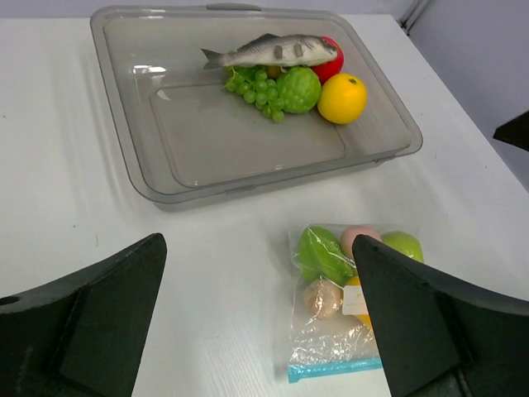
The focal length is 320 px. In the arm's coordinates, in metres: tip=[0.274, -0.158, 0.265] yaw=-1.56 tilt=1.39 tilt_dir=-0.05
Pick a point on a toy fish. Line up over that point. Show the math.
Toy fish: pixel (270, 50)
Spot straight below the gripper: (199, 324)
Error right in the image ≈ 0.055 m
Error up in the image ≈ 0.382 m
Image right, in the arm's axes = (cos(yaw), sin(yaw)) = (cos(-1.56), sin(-1.56)) = (0.011, -1.000)
Image up, in the arm's axes = (-sin(yaw), cos(yaw)) = (1.000, 0.011)
Move = error right * image right + error up * image up = 0.055 * (0.011, -1.000) + 0.382 * (1.000, 0.011) = (0.383, -0.051) m
Target = tip + move = (0.274, -0.158) + (0.383, -0.051) = (0.657, -0.209) m
Distance to move = sqrt(0.383^2 + (-0.051)^2) = 0.386 m
Already lined up (within 0.02 m)? 0.386 >= 0.02, so no
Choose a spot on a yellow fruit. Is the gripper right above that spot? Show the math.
Yellow fruit: pixel (342, 101)
Spot straight below the gripper: (199, 324)
Error right in the image ≈ 0.183 m
Error up in the image ≈ 0.337 m
Image right, in the arm's axes = (cos(yaw), sin(yaw)) = (cos(-1.56), sin(-1.56)) = (0.011, -1.000)
Image up, in the arm's axes = (-sin(yaw), cos(yaw)) = (1.000, 0.011)
Move = error right * image right + error up * image up = 0.183 * (0.011, -1.000) + 0.337 * (1.000, 0.011) = (0.339, -0.179) m
Target = tip + move = (0.274, -0.158) + (0.339, -0.179) = (0.613, -0.337) m
Distance to move = sqrt(0.339^2 + (-0.179)^2) = 0.383 m
Lined up (within 0.02 m)? 0.383 >= 0.02, so no
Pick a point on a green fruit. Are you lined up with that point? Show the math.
Green fruit: pixel (401, 241)
Spot straight below the gripper: (199, 324)
Error right in the image ≈ 0.238 m
Error up in the image ≈ 0.102 m
Image right, in the arm's axes = (cos(yaw), sin(yaw)) = (cos(-1.56), sin(-1.56)) = (0.011, -1.000)
Image up, in the arm's axes = (-sin(yaw), cos(yaw)) = (1.000, 0.011)
Move = error right * image right + error up * image up = 0.238 * (0.011, -1.000) + 0.102 * (1.000, 0.011) = (0.105, -0.237) m
Target = tip + move = (0.274, -0.158) + (0.105, -0.237) = (0.379, -0.395) m
Distance to move = sqrt(0.105^2 + (-0.237)^2) = 0.259 m
Lined up (within 0.02 m)? 0.259 >= 0.02, so no
